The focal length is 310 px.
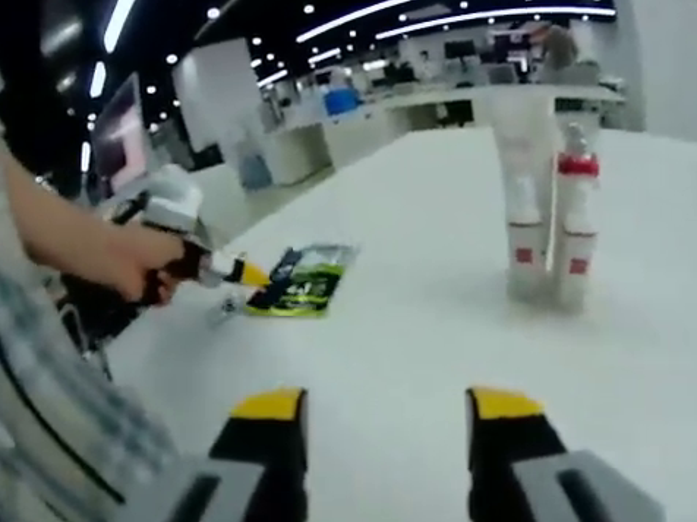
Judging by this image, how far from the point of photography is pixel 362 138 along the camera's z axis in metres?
2.735

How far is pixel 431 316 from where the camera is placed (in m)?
0.278

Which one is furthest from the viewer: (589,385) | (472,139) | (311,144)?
(311,144)

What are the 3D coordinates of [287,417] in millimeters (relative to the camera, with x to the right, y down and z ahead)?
(-18, 44, 78)

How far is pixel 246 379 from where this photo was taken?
10.92 inches

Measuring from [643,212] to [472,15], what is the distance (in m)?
5.740

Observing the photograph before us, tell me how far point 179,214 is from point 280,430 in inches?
11.80

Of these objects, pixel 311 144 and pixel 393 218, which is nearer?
pixel 393 218

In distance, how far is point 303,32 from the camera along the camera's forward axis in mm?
4474

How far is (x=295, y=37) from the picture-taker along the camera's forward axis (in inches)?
179.40

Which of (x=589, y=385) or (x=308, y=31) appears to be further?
(x=308, y=31)

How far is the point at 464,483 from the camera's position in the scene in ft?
0.467

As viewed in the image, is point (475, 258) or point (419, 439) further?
point (475, 258)

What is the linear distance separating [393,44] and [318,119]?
127.44 inches

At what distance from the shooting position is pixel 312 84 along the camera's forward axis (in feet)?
16.722

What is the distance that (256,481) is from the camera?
0.159 feet

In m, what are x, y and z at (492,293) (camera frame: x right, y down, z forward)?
(0.140, 0.032, 0.275)

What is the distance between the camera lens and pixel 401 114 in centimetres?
262.4

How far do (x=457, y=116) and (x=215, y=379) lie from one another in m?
3.364

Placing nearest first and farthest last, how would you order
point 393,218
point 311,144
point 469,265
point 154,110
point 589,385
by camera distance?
point 589,385
point 469,265
point 393,218
point 311,144
point 154,110

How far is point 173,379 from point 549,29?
4433 millimetres

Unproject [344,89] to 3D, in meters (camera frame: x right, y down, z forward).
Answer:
(-0.080, -1.740, 2.784)

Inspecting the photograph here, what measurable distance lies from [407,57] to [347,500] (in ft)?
20.193
